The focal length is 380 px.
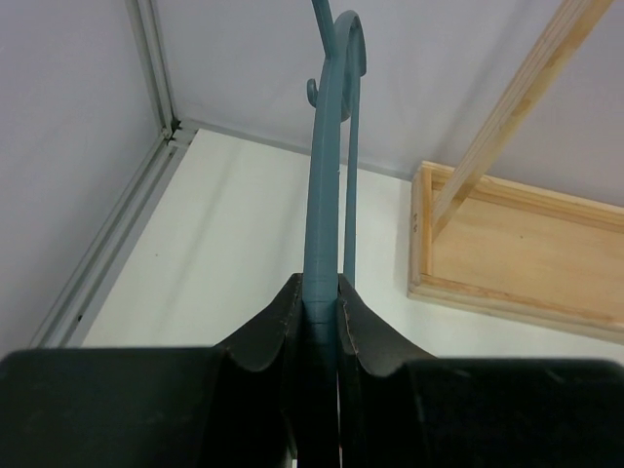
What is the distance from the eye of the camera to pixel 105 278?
51.9cm

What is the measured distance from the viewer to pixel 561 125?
57.8cm

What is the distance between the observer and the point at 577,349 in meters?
0.554

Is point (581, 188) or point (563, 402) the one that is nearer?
point (563, 402)

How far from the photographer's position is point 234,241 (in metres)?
0.568

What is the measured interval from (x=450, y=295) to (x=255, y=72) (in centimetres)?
45.1

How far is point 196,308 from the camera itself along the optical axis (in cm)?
50.5

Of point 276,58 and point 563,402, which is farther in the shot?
point 276,58

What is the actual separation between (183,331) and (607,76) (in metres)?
0.657

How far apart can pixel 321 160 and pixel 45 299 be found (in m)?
0.521

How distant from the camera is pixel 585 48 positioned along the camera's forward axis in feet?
1.592

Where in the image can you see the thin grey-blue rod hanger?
[326, 165]

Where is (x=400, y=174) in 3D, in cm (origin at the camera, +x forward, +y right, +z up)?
(69.1, 15.1, 11.0)

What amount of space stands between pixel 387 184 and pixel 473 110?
18.0 centimetres

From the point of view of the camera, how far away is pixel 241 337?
87mm

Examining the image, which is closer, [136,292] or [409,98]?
[136,292]

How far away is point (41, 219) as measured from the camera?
17.91 inches

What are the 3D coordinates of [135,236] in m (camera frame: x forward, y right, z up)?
(0.552, -0.265, -0.003)
